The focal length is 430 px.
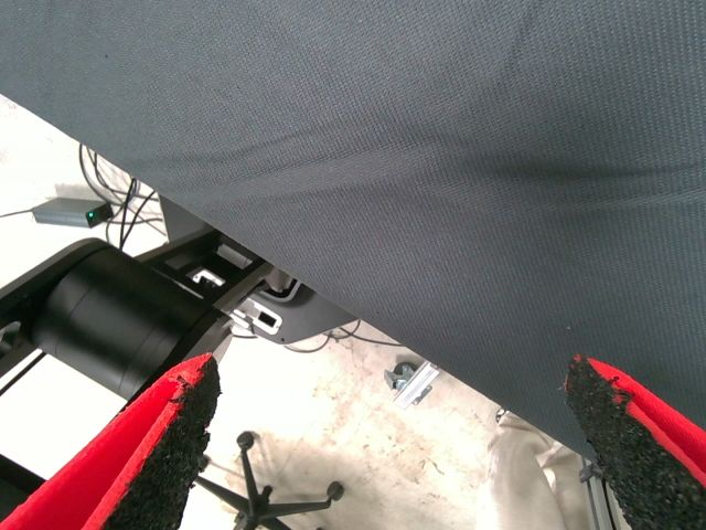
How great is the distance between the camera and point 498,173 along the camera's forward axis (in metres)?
0.109

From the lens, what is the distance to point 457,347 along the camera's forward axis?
139 mm

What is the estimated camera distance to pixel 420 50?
3.93 inches

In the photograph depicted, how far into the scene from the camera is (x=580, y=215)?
0.358 ft

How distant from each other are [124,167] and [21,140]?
174.3 cm

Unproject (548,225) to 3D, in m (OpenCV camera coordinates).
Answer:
(0.051, -0.013, 0.112)

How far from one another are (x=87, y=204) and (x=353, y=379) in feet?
3.679

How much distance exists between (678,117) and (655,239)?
3.0 cm

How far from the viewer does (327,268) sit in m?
0.137

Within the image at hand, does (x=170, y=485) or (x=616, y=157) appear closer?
(x=170, y=485)

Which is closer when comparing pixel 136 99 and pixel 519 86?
pixel 519 86

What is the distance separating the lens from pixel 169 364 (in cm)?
39.2

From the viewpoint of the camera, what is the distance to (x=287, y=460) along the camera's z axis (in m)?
1.533

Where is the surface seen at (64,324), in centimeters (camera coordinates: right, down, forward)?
(-27.4, 4.8, 39.5)

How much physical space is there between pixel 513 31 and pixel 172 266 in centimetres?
54.4

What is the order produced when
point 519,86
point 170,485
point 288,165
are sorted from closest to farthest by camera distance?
point 170,485
point 519,86
point 288,165

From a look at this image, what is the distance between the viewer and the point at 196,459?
85 millimetres

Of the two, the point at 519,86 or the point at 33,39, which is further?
the point at 33,39

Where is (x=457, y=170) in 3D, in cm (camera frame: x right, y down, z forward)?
(2.6, -2.7, 11.2)

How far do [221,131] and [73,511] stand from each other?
0.098 m

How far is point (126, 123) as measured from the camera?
130 mm

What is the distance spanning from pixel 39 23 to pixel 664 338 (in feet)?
0.658

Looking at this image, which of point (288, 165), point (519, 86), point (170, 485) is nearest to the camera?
point (170, 485)
